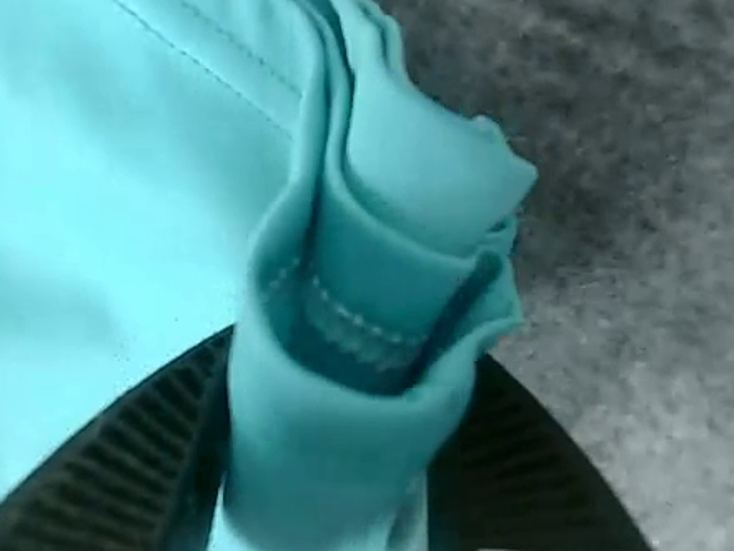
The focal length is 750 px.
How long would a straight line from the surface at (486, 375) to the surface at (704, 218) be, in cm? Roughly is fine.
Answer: About 4 cm.
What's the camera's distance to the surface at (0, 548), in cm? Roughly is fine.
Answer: About 8 cm.
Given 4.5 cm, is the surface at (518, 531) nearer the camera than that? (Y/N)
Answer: N.
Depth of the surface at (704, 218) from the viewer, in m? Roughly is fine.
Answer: About 0.12 m.
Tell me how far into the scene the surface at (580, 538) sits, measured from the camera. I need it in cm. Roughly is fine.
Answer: About 9 cm.
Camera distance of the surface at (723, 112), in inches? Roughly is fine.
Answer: About 5 in.
